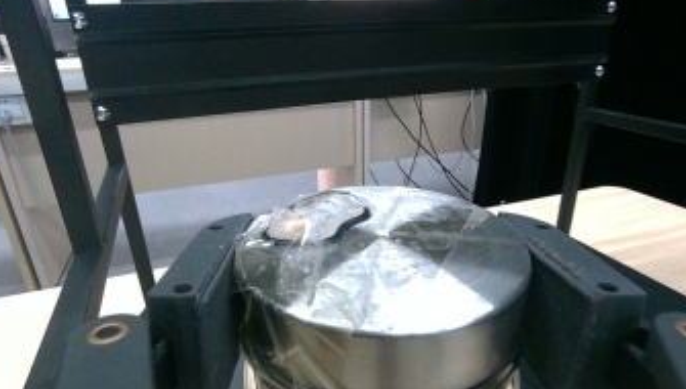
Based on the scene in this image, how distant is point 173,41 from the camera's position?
0.852 feet

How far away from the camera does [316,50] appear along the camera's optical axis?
0.961 feet

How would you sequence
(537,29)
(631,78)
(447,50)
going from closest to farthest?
(447,50) → (537,29) → (631,78)

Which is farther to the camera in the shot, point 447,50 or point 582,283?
point 447,50

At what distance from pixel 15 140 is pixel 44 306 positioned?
3.991ft

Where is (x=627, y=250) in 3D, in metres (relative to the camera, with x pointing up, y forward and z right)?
(-0.056, 0.440, 0.283)

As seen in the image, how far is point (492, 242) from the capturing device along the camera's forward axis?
0.244ft

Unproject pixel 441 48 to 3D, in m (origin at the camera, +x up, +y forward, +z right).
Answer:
(0.106, 0.326, 0.071)

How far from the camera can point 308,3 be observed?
0.921 ft

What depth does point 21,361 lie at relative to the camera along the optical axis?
0.307 metres

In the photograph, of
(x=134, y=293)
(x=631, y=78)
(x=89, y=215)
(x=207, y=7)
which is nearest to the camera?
(x=89, y=215)

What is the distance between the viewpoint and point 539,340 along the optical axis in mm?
78

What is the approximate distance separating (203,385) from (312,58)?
0.837 ft

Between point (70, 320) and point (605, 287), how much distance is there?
0.136 m

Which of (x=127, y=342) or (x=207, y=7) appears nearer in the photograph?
(x=127, y=342)

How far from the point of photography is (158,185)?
1501 mm

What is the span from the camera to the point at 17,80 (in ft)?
4.094

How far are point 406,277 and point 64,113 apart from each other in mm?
144

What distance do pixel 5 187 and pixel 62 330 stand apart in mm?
1541

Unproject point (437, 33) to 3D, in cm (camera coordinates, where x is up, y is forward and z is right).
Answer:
(11.4, 32.1, 6.7)

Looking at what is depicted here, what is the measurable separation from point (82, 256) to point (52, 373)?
0.269 ft

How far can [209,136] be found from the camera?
1503 millimetres

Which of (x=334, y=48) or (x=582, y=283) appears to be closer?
(x=582, y=283)
